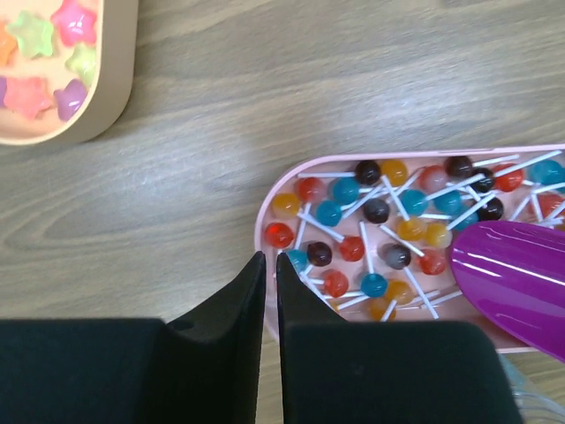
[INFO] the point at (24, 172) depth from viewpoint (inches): 7.4
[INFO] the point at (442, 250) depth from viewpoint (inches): 7.5
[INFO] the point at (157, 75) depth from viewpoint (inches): 7.1
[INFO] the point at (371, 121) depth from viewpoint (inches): 7.5
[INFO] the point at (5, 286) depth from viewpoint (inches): 7.8
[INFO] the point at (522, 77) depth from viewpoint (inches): 7.4
